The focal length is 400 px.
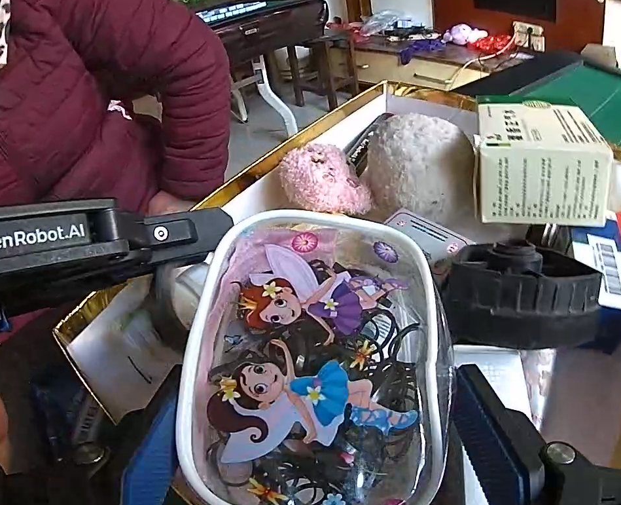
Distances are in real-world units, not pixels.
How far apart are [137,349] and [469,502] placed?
0.154m

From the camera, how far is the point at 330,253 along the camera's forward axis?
0.412 ft

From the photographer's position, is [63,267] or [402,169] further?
[402,169]

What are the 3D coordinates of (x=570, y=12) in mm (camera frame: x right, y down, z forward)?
(1283, -1226, 1444)

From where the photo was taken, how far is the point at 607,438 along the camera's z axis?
11.0 centimetres

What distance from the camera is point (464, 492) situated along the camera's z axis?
0.322ft

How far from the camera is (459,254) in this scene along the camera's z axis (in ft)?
0.520

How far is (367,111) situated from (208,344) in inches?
9.74

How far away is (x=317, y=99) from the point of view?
7.589ft

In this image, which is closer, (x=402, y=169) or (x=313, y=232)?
(x=313, y=232)

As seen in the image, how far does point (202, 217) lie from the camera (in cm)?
15.8

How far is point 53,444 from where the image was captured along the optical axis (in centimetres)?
15.5

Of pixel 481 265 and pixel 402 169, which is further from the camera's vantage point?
pixel 402 169

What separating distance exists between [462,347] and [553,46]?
2235mm

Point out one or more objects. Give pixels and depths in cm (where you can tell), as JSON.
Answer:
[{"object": "black ribbed disc", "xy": [523, 297], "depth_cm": 11.8}, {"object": "carton", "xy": [540, 166], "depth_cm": 16.0}, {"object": "maroon jacket", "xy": [82, 100]}, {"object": "clear pouch", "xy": [317, 336]}]

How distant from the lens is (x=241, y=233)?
0.417ft

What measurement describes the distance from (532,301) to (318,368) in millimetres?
73

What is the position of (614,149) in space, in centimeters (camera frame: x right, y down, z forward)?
(20.8, -7.4, 21.4)
